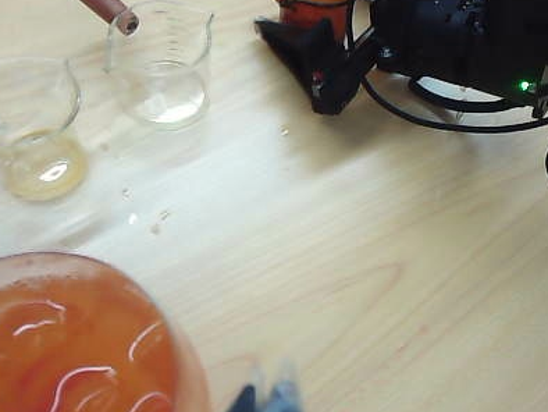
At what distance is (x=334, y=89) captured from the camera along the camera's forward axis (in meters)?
0.386

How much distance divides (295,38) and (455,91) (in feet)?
0.418

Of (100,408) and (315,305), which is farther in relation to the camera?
(315,305)

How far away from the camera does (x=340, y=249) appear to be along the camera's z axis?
381mm

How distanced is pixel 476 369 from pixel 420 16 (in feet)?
0.693

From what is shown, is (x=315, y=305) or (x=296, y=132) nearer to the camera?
(x=315, y=305)

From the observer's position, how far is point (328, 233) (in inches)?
15.19

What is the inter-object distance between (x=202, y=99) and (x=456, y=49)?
17.0 centimetres

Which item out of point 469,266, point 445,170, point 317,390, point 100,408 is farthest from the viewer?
point 445,170

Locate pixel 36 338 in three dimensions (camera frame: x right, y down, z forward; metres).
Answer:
(-0.059, 0.033, 0.166)

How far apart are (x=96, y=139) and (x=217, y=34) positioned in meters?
0.121

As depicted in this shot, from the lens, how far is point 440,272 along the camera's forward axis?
379 millimetres

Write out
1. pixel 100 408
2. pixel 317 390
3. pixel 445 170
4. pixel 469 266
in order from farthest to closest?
pixel 445 170
pixel 469 266
pixel 317 390
pixel 100 408

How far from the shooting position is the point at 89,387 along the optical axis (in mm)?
162

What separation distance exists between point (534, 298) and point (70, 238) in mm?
274

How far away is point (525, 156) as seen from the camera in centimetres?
42.7

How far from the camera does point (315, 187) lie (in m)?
0.401

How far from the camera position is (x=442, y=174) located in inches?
16.30

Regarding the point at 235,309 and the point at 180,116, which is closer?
the point at 235,309

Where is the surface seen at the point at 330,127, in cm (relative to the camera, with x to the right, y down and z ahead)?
(3.8, -5.3, 42.5)

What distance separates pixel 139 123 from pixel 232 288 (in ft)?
0.421

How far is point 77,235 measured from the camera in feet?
1.219

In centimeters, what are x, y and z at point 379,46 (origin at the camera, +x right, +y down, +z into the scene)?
(6.9, -10.4, 40.3)
